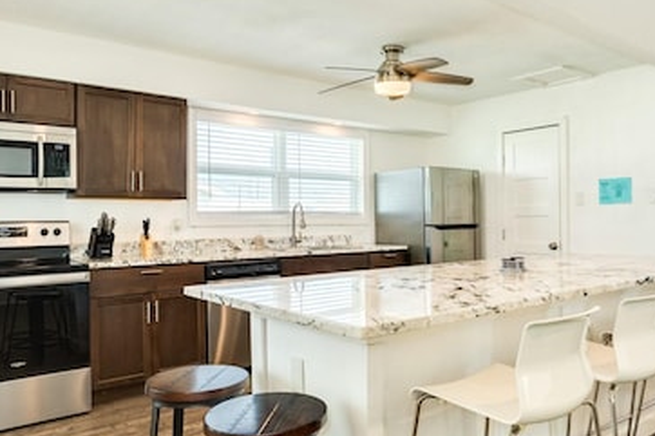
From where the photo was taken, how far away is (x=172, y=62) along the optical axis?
14.5ft

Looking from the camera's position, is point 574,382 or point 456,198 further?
point 456,198

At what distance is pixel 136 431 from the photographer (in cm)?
329

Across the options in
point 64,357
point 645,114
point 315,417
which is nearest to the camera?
point 315,417

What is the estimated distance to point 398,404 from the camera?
1.86 m

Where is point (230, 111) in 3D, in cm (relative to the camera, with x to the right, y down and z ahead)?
(-83, -93, 497)

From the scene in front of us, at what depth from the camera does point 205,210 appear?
15.9 feet

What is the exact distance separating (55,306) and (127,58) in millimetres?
1817

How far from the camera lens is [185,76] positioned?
4462 mm

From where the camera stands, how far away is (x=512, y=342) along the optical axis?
7.42ft

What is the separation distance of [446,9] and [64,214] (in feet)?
9.72

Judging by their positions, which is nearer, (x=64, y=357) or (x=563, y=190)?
(x=64, y=357)

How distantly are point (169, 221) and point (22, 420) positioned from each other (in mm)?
1740

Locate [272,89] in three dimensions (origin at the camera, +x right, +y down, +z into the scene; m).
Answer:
(-0.46, -1.11, 4.91)

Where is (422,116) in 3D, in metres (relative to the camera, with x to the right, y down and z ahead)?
(1.03, -1.09, 5.95)

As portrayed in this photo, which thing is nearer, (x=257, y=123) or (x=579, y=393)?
(x=579, y=393)

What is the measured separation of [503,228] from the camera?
5.71 meters

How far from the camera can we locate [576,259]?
3.31 m

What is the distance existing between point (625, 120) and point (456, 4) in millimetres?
2230

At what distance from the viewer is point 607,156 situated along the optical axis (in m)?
4.74

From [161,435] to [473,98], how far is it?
434 centimetres

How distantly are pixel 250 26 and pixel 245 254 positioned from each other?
6.06 ft

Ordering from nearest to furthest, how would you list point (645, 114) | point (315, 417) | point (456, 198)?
1. point (315, 417)
2. point (645, 114)
3. point (456, 198)
